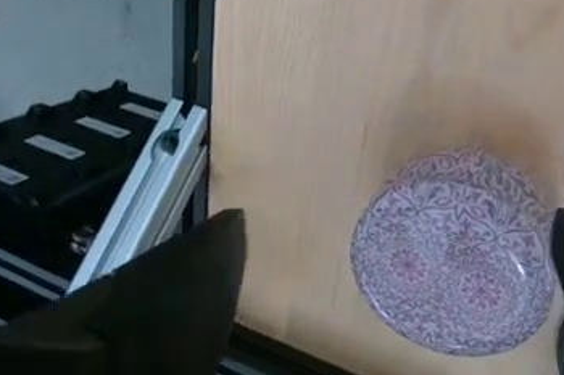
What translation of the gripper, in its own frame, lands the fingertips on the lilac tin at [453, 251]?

right: 20 mm, down: 26 mm, forward: 33 mm

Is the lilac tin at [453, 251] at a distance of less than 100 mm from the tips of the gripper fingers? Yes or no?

yes

